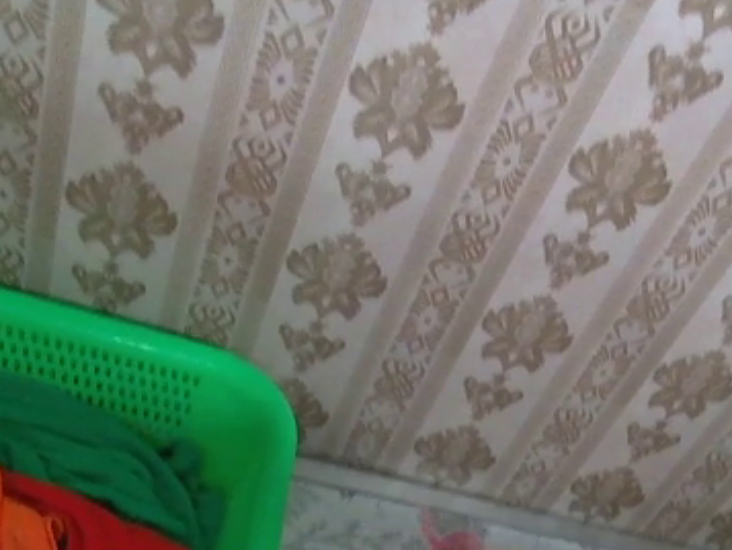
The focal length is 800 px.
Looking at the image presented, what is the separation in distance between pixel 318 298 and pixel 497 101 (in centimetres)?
18.4

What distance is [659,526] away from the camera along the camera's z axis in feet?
2.241

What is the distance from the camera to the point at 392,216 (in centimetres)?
51.3

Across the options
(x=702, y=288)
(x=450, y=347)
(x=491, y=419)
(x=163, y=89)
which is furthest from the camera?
(x=491, y=419)

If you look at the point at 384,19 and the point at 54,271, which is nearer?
the point at 384,19

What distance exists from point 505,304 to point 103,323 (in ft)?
0.867

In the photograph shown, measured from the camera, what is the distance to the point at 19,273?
557mm

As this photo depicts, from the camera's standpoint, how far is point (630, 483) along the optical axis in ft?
2.138

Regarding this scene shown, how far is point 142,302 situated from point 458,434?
0.256 metres

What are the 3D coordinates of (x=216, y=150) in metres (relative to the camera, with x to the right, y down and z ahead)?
(-0.088, -0.074, 0.494)

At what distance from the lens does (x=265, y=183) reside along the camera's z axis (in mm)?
506

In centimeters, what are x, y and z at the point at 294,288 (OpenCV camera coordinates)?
(-4.7, 0.9, 55.1)

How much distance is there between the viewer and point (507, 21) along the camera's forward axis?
0.435m

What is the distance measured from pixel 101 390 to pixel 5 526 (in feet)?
0.514

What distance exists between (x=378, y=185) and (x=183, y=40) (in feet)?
0.453

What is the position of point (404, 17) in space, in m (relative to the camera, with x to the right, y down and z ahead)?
(0.022, -0.140, 0.438)

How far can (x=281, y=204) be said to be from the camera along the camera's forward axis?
513mm

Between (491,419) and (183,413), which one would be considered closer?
(183,413)

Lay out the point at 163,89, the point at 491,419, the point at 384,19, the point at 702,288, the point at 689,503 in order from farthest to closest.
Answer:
1. the point at 689,503
2. the point at 491,419
3. the point at 702,288
4. the point at 163,89
5. the point at 384,19

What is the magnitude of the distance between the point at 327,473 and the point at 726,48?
414mm

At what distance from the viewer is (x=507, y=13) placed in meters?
0.432

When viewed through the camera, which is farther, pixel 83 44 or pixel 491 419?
pixel 491 419

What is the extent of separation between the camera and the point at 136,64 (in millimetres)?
465
